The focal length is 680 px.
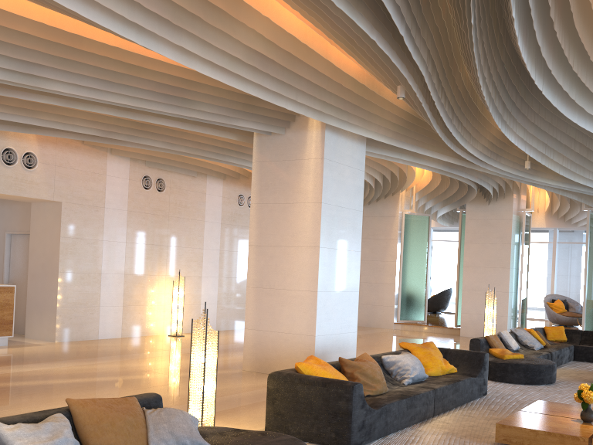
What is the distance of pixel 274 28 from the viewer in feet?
23.3

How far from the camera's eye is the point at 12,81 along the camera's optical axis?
7.85 metres

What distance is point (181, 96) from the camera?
885 centimetres

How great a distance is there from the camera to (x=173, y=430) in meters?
4.35

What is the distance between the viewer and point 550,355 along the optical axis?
11697 millimetres

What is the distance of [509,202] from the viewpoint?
17794mm

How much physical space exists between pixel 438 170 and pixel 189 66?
713 centimetres

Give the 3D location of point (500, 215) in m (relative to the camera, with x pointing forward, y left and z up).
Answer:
(17.90, -5.33, 0.17)

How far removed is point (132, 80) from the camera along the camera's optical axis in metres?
8.44

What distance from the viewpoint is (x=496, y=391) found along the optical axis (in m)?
9.21

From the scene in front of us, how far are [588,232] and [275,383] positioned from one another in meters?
13.2

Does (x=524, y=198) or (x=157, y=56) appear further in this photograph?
(x=524, y=198)

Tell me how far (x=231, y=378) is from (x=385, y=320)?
35.8 ft

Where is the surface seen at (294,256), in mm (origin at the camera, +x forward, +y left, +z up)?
(9823, 28, -495)

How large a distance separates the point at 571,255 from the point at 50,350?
1881 centimetres

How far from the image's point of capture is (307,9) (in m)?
6.30

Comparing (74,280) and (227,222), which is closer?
(74,280)

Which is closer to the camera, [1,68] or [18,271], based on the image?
[1,68]

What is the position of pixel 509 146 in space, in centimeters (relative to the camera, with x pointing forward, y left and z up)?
(1194, -368, 131)

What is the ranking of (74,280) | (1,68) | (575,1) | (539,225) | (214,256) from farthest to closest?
(539,225), (214,256), (74,280), (1,68), (575,1)

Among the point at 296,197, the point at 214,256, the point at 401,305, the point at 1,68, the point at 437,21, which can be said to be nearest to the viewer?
the point at 437,21

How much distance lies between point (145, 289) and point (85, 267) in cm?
167

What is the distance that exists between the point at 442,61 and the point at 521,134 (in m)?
3.21
